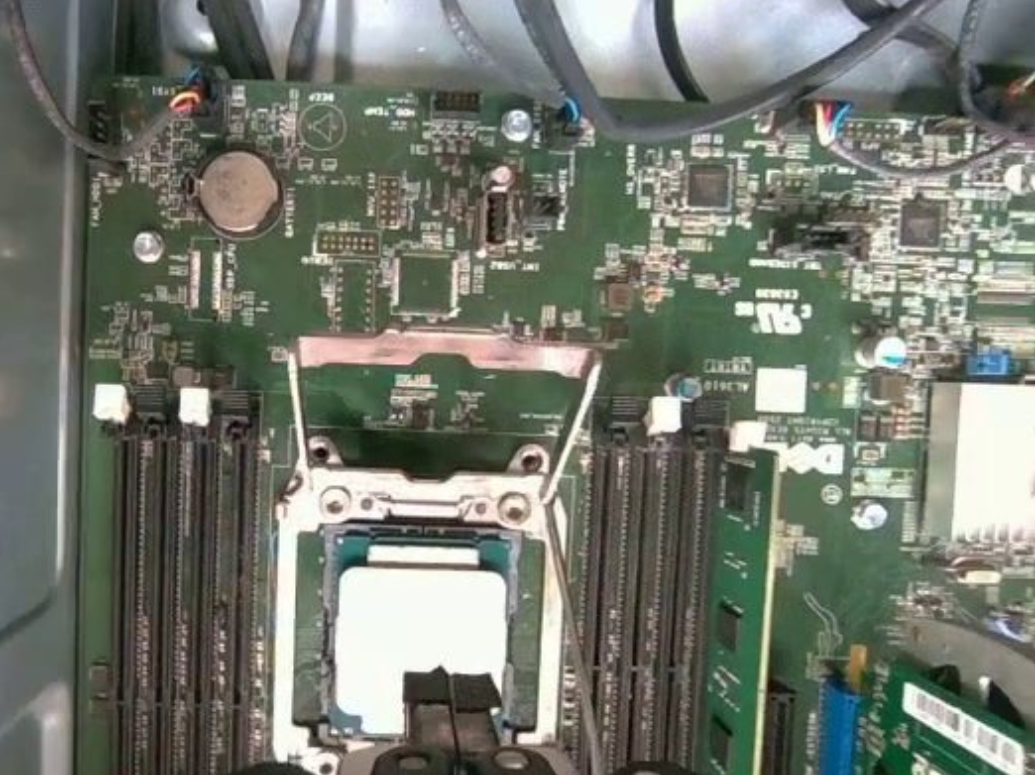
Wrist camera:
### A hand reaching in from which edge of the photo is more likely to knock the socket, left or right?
Left.

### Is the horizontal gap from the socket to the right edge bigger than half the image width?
Yes.

